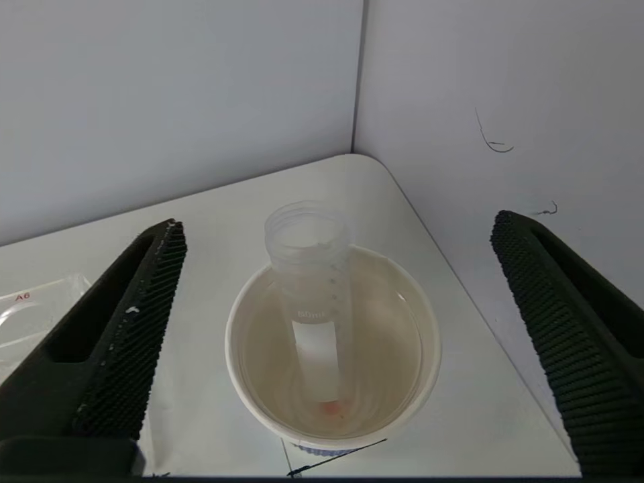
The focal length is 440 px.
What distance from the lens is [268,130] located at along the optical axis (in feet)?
1.054

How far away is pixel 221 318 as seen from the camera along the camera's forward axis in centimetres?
26.1

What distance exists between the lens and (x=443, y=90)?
231 mm

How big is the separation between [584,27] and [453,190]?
0.113 m

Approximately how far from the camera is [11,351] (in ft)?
0.643

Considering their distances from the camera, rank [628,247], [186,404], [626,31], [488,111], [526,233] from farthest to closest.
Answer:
1. [186,404]
2. [488,111]
3. [628,247]
4. [626,31]
5. [526,233]

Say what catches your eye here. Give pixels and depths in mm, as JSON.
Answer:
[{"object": "empty tube", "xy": [309, 282], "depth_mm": 175}]

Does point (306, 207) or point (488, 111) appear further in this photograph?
point (306, 207)

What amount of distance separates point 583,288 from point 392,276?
84mm

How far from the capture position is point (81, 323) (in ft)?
0.279

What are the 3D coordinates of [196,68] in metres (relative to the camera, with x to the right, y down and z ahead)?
(-0.077, -0.105, 0.264)

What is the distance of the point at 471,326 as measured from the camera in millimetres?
260

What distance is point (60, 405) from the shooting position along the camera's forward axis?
0.217 ft

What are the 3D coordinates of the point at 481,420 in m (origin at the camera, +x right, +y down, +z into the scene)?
(0.083, 0.093, 0.229)

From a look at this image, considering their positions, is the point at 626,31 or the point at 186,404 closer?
the point at 626,31

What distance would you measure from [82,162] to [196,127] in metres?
0.077

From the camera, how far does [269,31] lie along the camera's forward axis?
10.44 inches

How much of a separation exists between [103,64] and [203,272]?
0.438 feet
